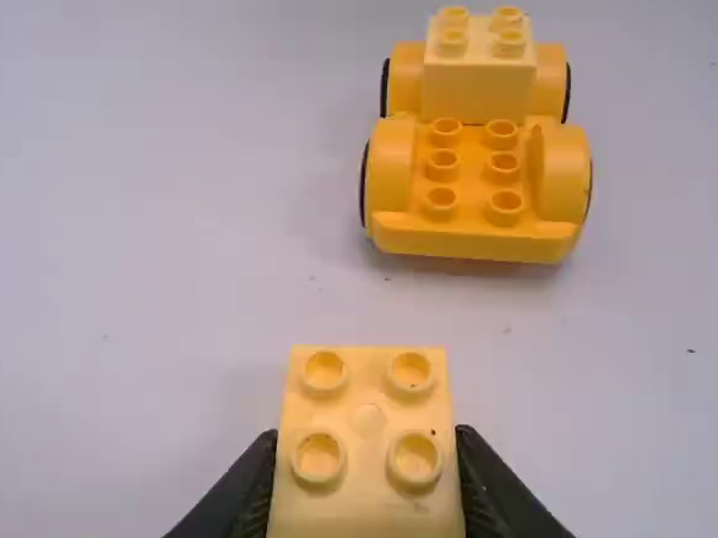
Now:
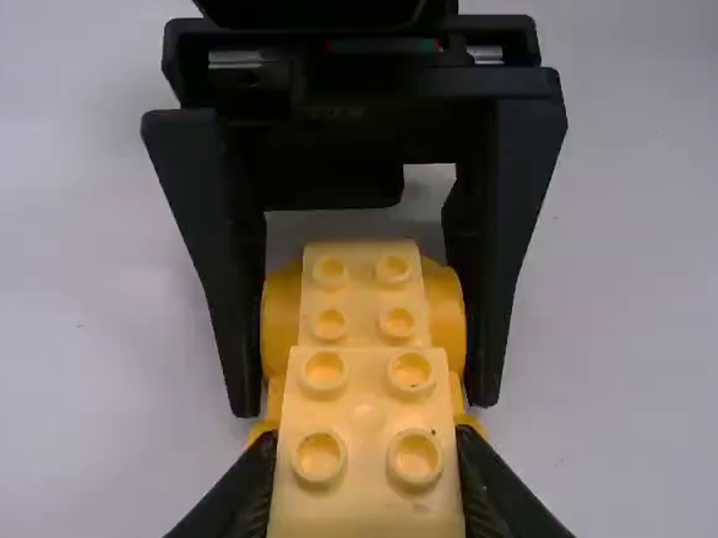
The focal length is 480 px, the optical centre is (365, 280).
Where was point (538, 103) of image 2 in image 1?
out of view
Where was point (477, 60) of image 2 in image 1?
out of view
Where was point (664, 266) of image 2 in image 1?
out of view
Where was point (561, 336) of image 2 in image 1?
out of view
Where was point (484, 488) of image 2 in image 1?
on the gripper
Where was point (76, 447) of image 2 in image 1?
[288, 174]
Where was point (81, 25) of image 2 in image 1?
out of view
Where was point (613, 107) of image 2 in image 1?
out of view
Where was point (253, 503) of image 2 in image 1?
on the gripper
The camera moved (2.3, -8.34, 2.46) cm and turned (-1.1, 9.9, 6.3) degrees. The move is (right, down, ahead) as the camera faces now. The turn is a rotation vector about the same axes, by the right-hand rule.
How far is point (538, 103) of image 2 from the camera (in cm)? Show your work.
Match in image 1: out of view, so can't triangulate
Depth by eye ≈ 11.7 cm
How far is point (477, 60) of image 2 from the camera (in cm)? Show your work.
Match in image 1: out of view, so can't triangulate
Depth by eye ≈ 12.7 cm
